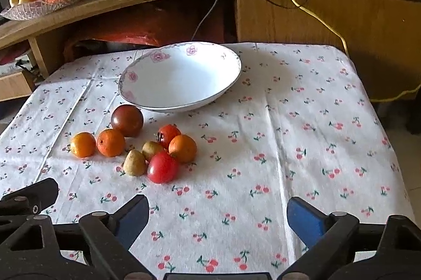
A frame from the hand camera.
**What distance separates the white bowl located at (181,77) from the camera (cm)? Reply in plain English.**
Looking through the camera, the white bowl located at (181,77) is about 41.5 centimeters away.

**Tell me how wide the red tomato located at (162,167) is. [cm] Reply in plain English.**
Measured across, the red tomato located at (162,167) comes to 3.0 centimeters.

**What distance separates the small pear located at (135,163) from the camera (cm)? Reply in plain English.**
The distance between the lens and the small pear located at (135,163) is 27.6 centimeters.

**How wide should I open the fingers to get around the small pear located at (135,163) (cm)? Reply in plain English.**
For the small pear located at (135,163), the width is 2.5 centimeters.

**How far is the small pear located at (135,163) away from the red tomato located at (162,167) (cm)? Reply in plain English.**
The direct distance between the small pear located at (135,163) and the red tomato located at (162,167) works out to 3.4 centimeters.

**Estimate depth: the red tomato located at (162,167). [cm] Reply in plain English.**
From the viewpoint of this photo, the red tomato located at (162,167) is 26.7 centimeters away.

